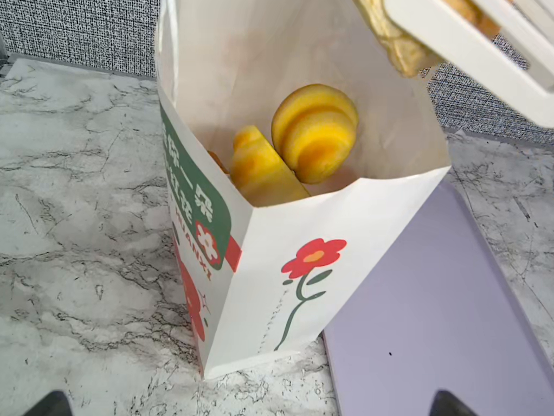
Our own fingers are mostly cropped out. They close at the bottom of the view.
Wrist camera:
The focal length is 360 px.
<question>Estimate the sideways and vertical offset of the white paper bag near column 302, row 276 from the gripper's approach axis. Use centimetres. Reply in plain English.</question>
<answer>The gripper should go 3.5 centimetres to the right and 4.5 centimetres down.</answer>
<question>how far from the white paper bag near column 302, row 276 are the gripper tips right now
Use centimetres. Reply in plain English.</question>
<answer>I'd put it at 12.4 centimetres.</answer>
